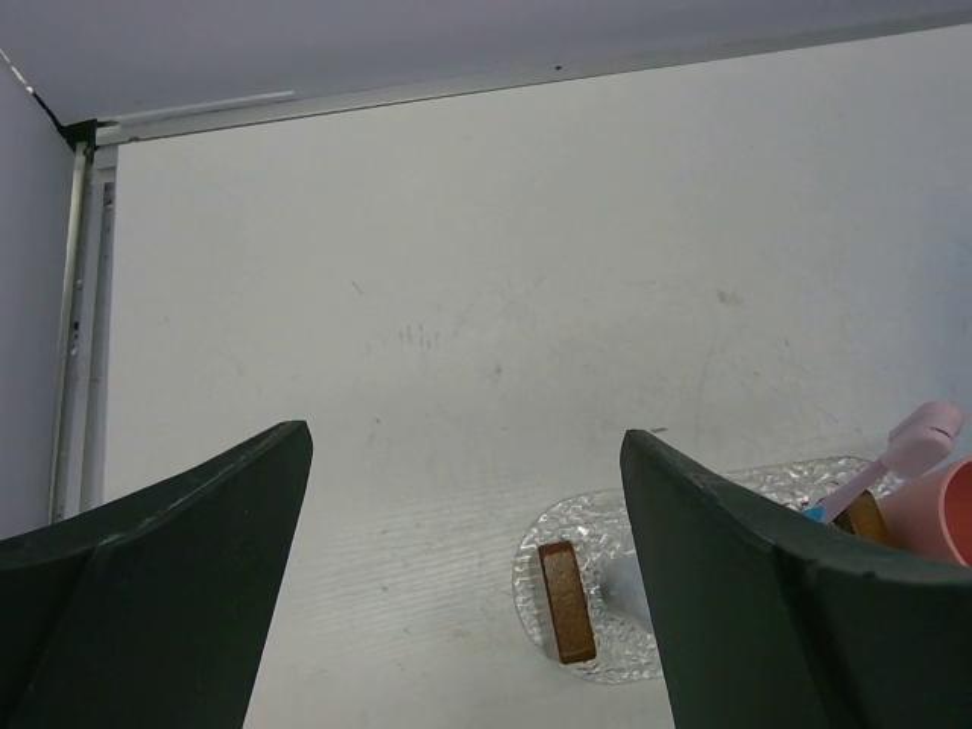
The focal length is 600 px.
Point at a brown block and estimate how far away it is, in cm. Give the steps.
Position in the image: (558, 561)
Endpoints: (555, 544), (579, 661)
Size in the image = √((579 - 555)² + (661 - 544)²) = 119 px
Real size ≈ 5.8 cm
Distance from the camera = focal length · real size / size in the image = 600 · 5.8 / 119 = 29.2 cm
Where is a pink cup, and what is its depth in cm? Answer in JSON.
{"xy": [927, 515], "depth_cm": 30.8}
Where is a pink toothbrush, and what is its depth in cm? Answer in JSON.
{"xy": [922, 441], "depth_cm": 22.7}
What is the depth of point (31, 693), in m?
0.064
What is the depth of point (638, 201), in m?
0.513
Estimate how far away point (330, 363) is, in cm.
45.0
